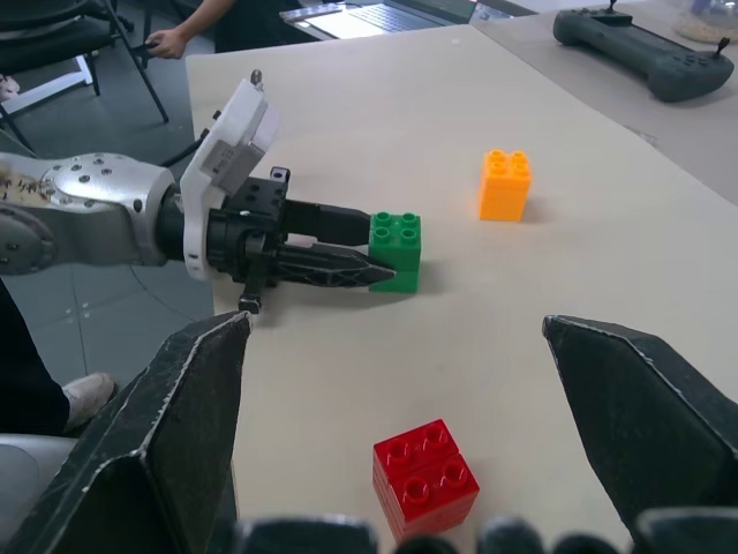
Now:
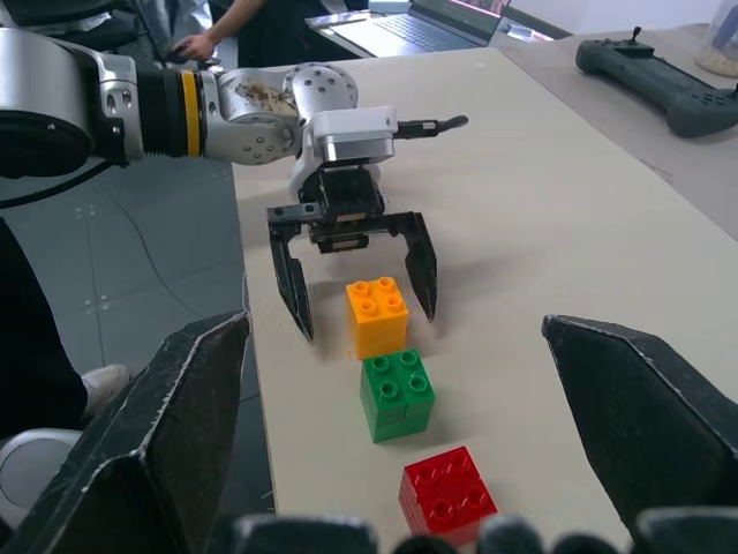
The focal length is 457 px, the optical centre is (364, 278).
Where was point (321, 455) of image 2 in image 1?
[286, 440]
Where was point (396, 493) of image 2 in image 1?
[370, 477]
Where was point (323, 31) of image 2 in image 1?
[298, 24]
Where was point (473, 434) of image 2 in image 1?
[454, 409]
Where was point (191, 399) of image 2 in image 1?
on the gripper
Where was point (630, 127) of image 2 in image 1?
[611, 94]
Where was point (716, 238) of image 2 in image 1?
[706, 197]
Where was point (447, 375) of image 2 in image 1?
[425, 349]
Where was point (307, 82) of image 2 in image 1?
moved
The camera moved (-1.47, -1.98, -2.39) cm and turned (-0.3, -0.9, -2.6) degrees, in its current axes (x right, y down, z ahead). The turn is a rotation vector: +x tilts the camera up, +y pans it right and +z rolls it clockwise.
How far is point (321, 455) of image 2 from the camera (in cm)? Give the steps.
In image 1: (286, 440)
Lens distortion: small
With the camera's turn undone = (286, 440) rotated by (0.3, 0.9, 2.6) degrees = (286, 433)
Shift in x = 286 − 321 = -35 px
Pixels from centre = 286 − 364 = -78 px
Depth = (focal length × move right − pixels from centre × move ahead) / shift = (457 × (-1.47) − (-78) × (-2.39)) / (-35) = (-671.79 − 186.42) / (-35) = -858.21 / (-35) = 24.5 cm
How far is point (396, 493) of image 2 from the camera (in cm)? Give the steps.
In image 1: (370, 477)
Lens distortion: small
With the camera's turn undone = (370, 477) rotated by (0.3, 0.9, 2.6) degrees = (368, 474)
Shift in x = 368 − 396 = -28 px
Pixels from centre = 368 − 364 = 4 px
Depth = (focal length × move right − pixels from centre × move ahead) / shift = (457 × (-1.47) − 4 × (-2.39)) / (-28) = (-671.79 − (-9.56)) / (-28) = -662.23 / (-28) = 23.7 cm
